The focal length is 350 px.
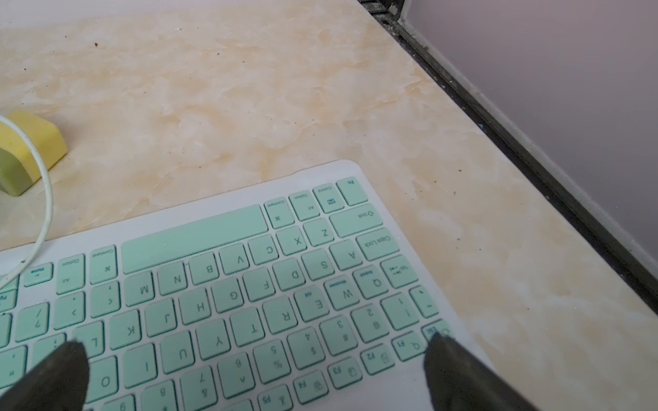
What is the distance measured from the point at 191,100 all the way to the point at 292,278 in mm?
171

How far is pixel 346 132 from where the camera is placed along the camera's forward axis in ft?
0.921

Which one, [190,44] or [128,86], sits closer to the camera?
[128,86]

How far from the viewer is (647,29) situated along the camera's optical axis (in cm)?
27.2

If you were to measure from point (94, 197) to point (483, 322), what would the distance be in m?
0.238

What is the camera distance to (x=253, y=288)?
7.47 inches

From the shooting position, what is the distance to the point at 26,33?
288 millimetres

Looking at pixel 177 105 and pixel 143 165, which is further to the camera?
pixel 177 105

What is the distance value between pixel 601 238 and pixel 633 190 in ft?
0.135

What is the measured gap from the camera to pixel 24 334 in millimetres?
152

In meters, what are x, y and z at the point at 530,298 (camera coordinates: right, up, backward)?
(0.105, -0.045, -0.223)

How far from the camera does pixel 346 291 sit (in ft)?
0.659

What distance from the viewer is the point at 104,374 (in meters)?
0.152

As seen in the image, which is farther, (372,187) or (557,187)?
(557,187)

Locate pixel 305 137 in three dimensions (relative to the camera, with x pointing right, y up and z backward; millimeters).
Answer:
(-20, 51, -271)

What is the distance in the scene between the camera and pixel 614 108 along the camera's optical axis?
303 mm

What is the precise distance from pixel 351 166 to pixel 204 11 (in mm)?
267
